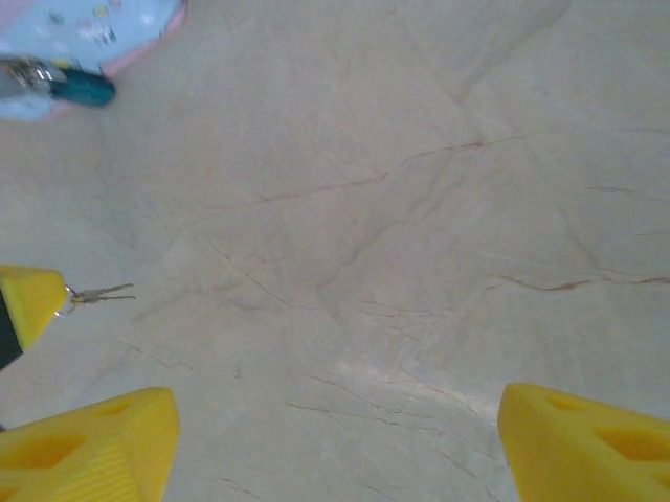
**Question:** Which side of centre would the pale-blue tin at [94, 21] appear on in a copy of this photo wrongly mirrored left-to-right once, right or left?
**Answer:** right

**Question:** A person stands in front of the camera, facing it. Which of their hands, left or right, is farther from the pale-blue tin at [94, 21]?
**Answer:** left

